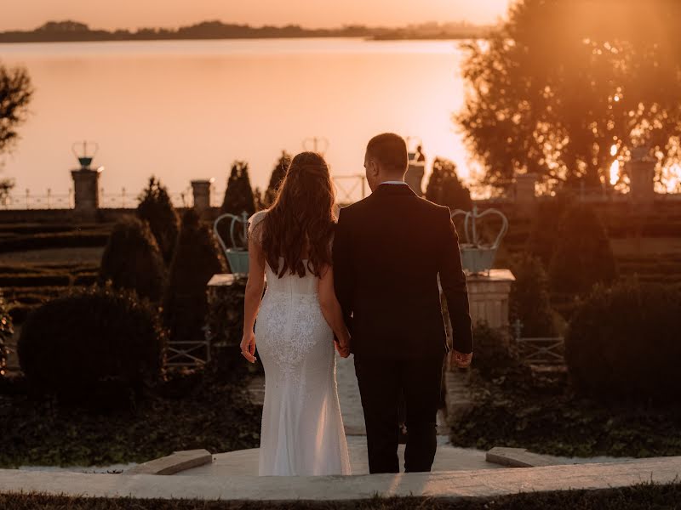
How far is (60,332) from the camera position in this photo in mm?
11159

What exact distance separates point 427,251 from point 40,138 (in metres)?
70.1

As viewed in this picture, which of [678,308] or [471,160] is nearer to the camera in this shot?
[678,308]

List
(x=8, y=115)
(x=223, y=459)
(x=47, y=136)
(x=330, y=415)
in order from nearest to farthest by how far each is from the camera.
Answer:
(x=330, y=415) < (x=223, y=459) < (x=8, y=115) < (x=47, y=136)

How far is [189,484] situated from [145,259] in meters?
11.8

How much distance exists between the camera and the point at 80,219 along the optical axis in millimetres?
30476

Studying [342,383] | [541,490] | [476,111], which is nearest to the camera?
[541,490]

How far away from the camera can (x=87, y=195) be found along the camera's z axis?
30523mm

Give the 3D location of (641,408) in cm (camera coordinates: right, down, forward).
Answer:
(263, 134, 1048)

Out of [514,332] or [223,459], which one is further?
[514,332]

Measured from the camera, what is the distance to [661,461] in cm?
613

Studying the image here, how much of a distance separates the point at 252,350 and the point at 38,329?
16.6 ft

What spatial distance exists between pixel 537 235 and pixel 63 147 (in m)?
51.4

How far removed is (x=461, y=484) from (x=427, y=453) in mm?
556

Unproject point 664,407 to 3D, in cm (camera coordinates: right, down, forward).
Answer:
(286, 135, 1056)

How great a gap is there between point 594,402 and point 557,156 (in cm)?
2780

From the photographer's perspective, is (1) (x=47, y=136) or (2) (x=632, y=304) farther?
(1) (x=47, y=136)

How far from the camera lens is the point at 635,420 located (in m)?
10.3

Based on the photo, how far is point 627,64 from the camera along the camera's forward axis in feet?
120

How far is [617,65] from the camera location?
3677cm

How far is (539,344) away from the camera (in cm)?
1426

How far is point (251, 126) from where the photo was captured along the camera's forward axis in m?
77.9

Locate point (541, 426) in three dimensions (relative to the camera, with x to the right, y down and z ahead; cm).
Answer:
(175, 149, 1039)
